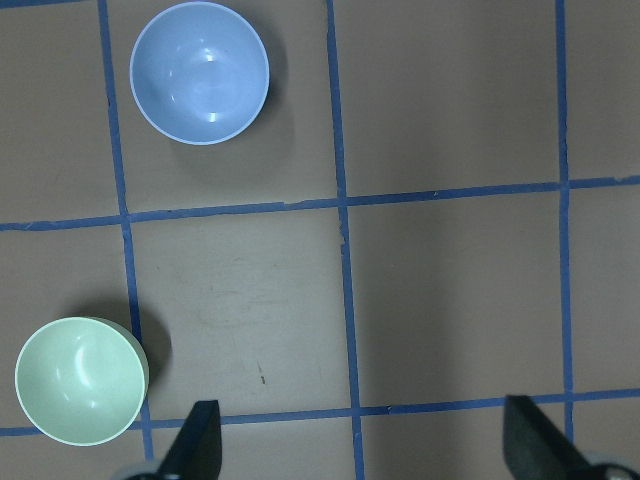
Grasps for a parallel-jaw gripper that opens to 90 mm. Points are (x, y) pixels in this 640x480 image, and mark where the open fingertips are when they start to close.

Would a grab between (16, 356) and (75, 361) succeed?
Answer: Yes

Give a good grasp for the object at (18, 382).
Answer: [[82, 302], [94, 366]]

